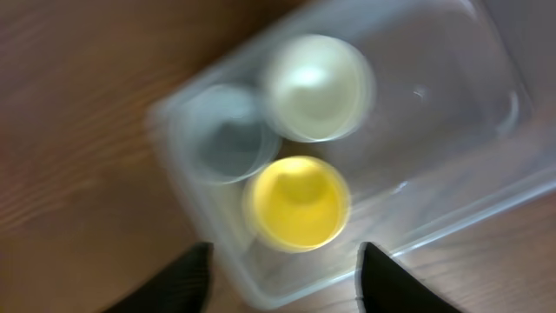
Q1. How far should you strafe to line up with the yellow bowl at (298, 192)? Reply in plain English.
A1. Laterally, the yellow bowl at (298, 192) lies away from the gripper tips by 0.017 m right.

Q2. What forward advance puts the fingertips level with the yellow bowl at (298, 192)? Reply in plain English.
A2. For the fingertips to be even with the yellow bowl at (298, 192), the arm must advance 0.145 m.

